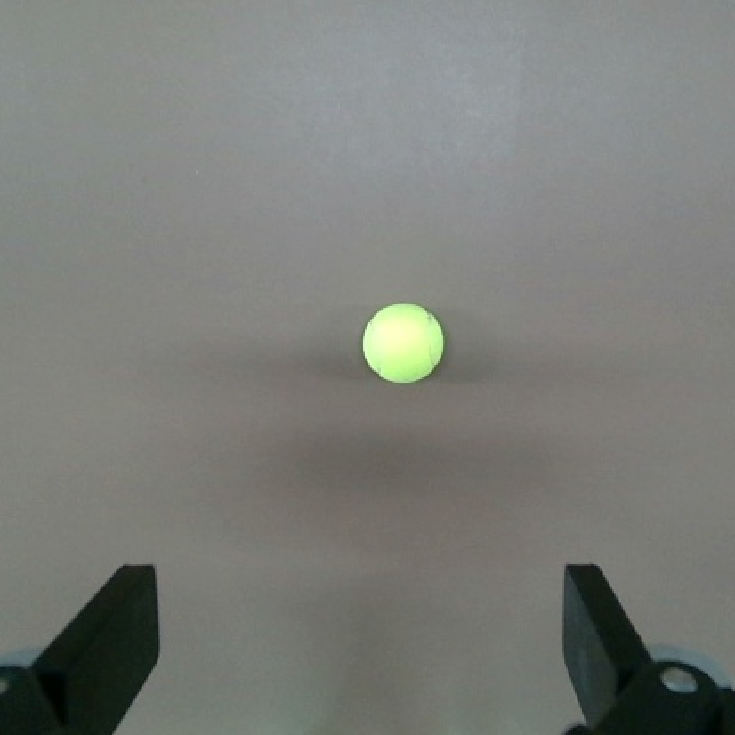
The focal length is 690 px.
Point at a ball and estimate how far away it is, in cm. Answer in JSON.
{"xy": [404, 344], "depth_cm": 54.5}
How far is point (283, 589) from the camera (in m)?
0.640
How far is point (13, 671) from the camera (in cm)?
11.3
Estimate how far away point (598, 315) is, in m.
0.583
